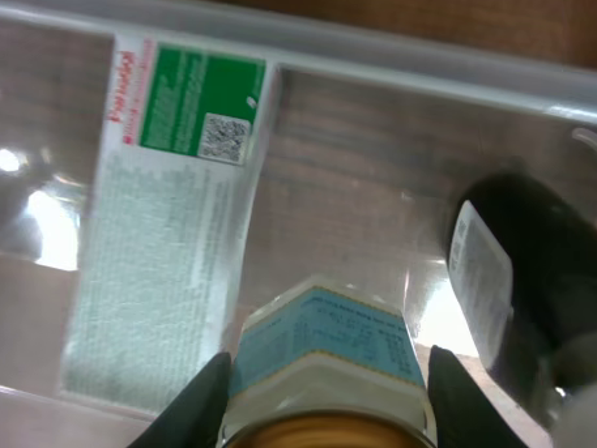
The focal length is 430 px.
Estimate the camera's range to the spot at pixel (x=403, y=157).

About 0.17 m.

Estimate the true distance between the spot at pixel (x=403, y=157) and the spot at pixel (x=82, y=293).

About 0.12 m.

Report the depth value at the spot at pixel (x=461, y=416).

About 0.07 m.

